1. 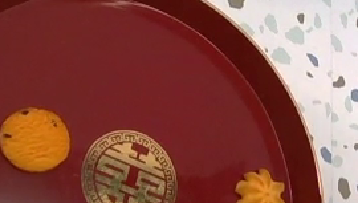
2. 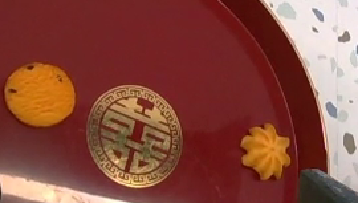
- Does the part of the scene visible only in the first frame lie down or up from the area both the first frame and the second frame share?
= up
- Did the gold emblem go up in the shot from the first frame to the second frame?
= yes
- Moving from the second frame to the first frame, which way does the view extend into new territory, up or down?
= up
